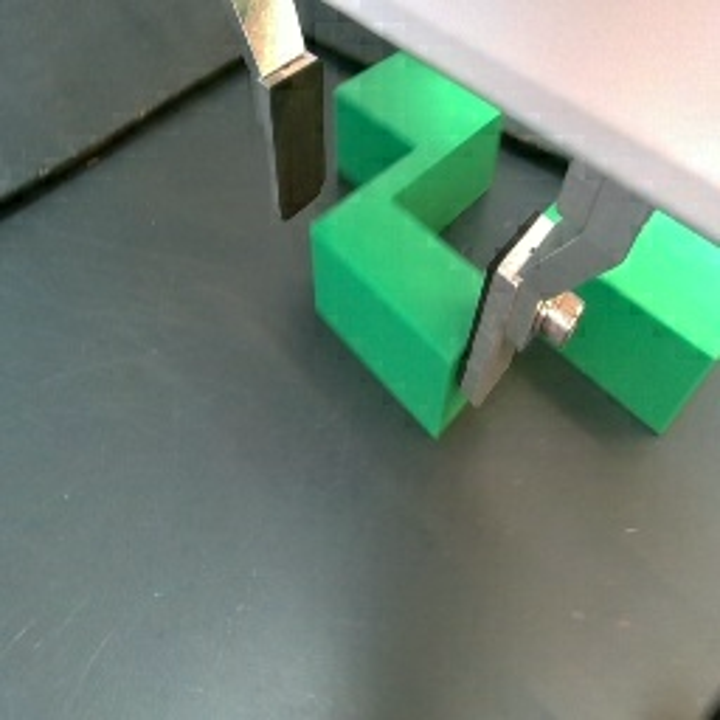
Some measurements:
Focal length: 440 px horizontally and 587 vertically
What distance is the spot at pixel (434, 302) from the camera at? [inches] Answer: 5.2 in
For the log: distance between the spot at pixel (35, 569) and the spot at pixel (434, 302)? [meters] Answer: 0.128 m
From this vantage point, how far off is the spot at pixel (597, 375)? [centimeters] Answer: 15.3 cm
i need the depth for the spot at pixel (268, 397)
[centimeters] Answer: 15.2 cm
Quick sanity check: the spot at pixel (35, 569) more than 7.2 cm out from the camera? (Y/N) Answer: Y
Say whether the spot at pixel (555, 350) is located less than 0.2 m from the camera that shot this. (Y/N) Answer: Y
